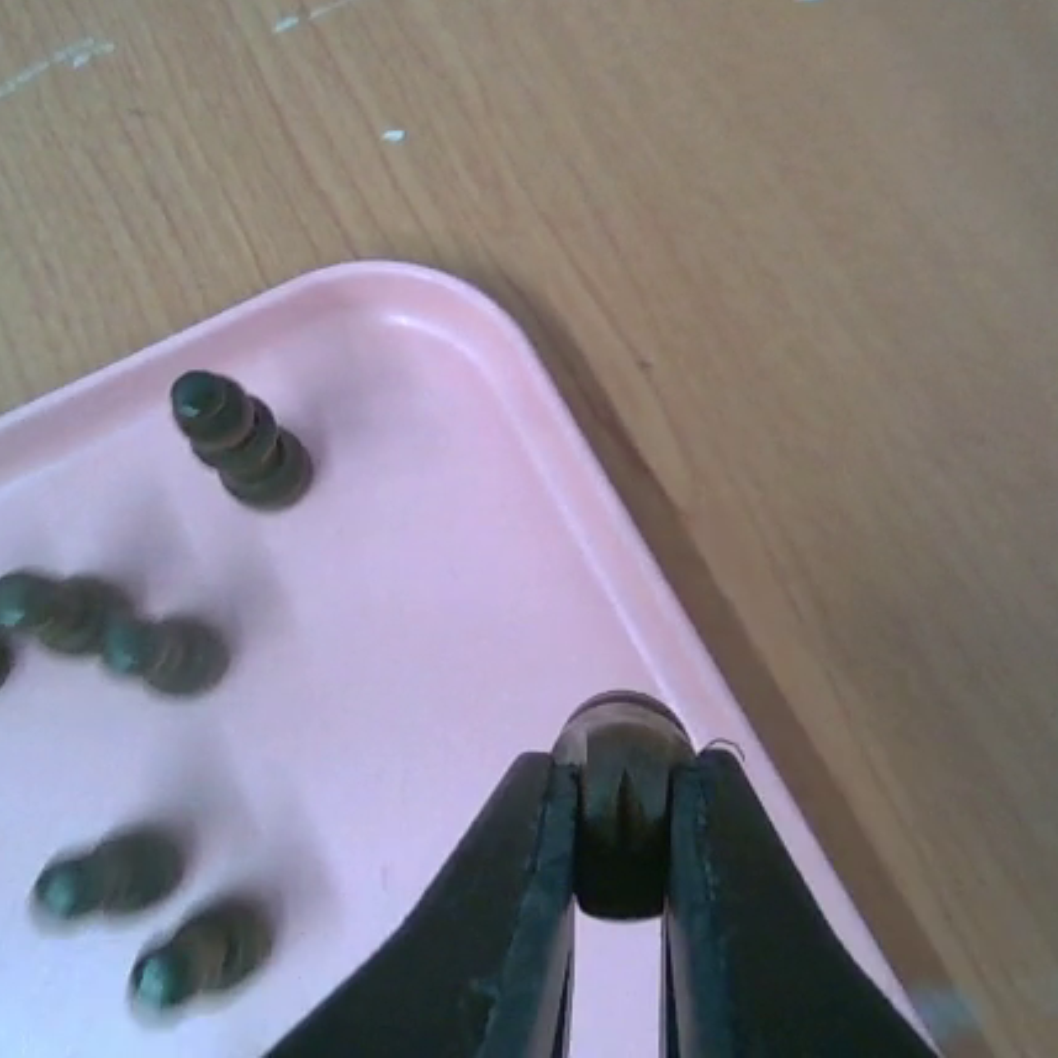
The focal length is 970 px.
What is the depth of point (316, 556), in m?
0.186
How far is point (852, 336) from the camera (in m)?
0.205
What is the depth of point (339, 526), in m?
0.188
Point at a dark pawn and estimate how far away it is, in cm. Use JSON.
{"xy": [230, 427], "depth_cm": 15.6}
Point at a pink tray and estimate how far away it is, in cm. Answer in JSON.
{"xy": [459, 583], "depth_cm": 18.6}
